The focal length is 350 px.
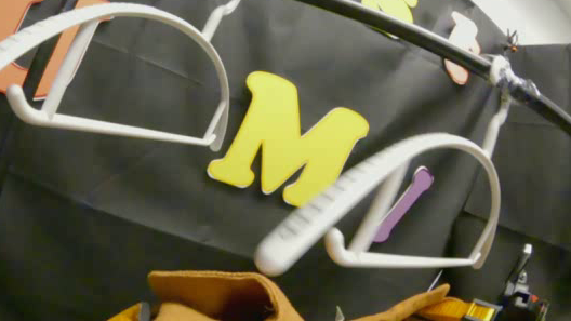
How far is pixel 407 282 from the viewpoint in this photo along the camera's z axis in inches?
37.07

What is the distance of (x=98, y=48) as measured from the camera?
54.6 cm

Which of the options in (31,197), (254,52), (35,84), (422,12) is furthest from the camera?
(422,12)

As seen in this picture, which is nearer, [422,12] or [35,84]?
[35,84]

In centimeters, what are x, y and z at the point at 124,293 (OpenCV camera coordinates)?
(-32.4, 33.7, 63.3)

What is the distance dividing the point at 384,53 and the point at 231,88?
1.364 ft

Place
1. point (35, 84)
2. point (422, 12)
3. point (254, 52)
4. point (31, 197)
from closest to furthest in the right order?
point (35, 84)
point (31, 197)
point (254, 52)
point (422, 12)

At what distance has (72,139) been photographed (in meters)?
0.541

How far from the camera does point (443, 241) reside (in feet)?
3.253

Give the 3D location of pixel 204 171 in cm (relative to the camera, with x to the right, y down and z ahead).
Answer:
(-16.0, 2.5, 66.9)

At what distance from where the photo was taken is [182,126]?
2.083ft

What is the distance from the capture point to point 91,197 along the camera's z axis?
1.871 feet

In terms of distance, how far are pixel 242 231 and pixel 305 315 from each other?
1.113 feet

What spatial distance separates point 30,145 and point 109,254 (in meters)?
0.300

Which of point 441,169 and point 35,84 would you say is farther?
point 441,169

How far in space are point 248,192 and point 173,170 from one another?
168 millimetres

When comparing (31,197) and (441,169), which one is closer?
(31,197)

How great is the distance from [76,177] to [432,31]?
3.247 ft

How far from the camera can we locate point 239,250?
0.715 meters

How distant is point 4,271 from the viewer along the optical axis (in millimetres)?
520

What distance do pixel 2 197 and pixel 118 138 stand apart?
27.9 centimetres

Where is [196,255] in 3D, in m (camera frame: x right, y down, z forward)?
(-0.176, 0.228, 0.676)

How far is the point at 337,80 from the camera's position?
764 mm
